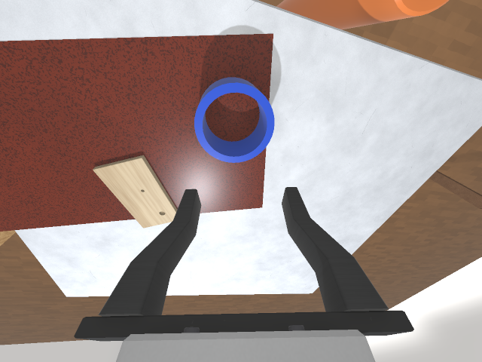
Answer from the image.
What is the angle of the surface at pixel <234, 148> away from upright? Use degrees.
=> ~0°
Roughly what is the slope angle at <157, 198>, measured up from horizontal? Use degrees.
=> ~0°
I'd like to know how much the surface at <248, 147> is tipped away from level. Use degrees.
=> ~90°
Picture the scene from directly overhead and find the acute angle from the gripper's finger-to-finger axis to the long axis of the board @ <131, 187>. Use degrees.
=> ~79°
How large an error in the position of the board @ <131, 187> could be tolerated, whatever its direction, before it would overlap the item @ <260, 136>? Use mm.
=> ~100 mm
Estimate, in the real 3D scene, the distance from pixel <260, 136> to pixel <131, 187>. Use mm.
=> ~224 mm
